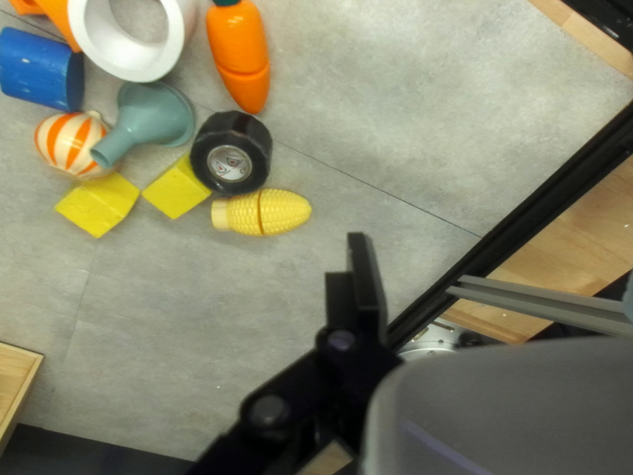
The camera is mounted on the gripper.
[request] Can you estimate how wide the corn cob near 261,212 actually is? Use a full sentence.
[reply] For the corn cob near 261,212, the width is 0.035 meters.
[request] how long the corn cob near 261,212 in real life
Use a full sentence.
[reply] The longest visible dimension of the corn cob near 261,212 is 0.079 meters.
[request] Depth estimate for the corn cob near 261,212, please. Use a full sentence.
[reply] From the look of it, the corn cob near 261,212 is 0.362 meters from the camera.
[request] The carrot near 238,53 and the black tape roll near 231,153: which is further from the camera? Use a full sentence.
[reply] In this photo, of the carrot near 238,53 and the black tape roll near 231,153, the more distant one is the black tape roll.
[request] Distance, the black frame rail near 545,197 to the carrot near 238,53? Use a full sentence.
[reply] In the real scene, the black frame rail near 545,197 and the carrot near 238,53 are separated by 0.250 meters, point to point.
